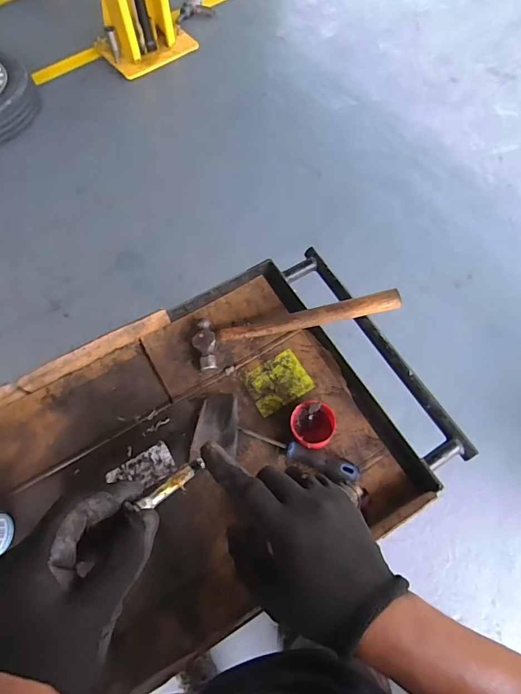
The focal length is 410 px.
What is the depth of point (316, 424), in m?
0.58
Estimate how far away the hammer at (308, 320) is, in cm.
67.1
